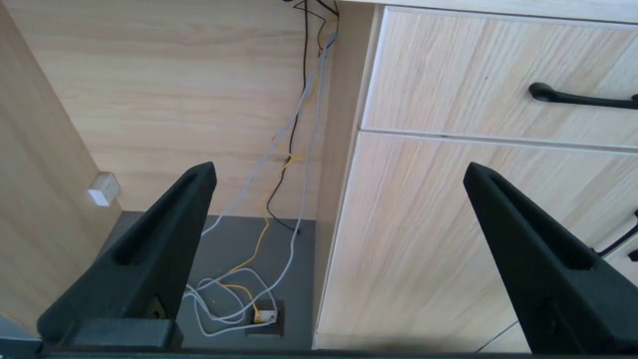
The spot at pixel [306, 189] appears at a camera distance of 1162 mm.
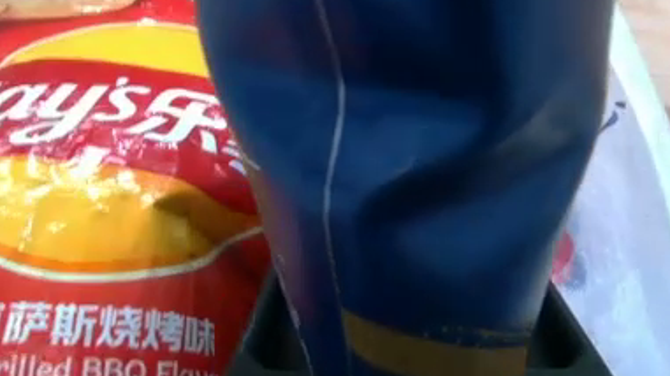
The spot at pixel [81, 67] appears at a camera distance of 124 mm.
